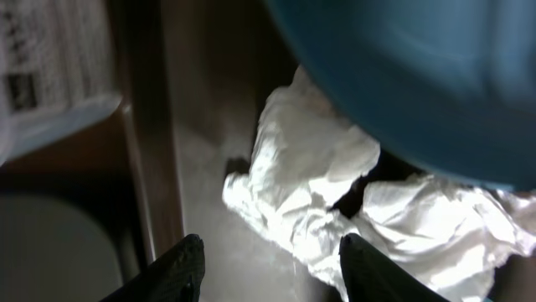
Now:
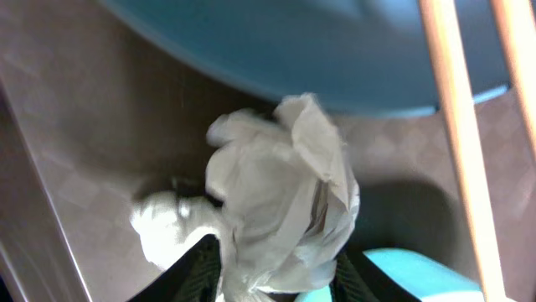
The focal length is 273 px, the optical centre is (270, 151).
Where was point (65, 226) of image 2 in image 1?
[186, 209]
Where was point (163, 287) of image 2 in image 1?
on the gripper
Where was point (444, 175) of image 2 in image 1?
hidden
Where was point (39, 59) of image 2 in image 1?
[201, 80]
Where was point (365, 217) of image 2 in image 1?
hidden
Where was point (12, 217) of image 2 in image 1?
[157, 197]
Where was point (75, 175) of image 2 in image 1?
[203, 172]
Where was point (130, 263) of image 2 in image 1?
[225, 248]
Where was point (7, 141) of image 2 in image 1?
[164, 138]
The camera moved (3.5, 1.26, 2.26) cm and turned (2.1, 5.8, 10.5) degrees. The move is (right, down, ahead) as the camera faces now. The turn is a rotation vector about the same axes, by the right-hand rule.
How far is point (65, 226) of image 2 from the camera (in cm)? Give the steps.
Match in image 1: (186, 209)
Lens distortion: small
Corrected for the turn = (186, 209) rotated by (-2.1, -5.8, -10.5) degrees = (168, 239)
Disparity in x = 168 - 65 = 103 px
Pixels from centre = 168 - 270 = -102 px
Depth = (focal length * move right - pixels from centre * move ahead) / disparity = (273 * 3.5 - (-102) * 2.26) / 103 = (955.5 - (-230.52)) / 103 = 1186.02 / 103 = 11.5 cm
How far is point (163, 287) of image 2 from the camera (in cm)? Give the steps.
Match in image 1: it moves with the camera, so can't triangulate
Depth by eye ~ 6.1 cm
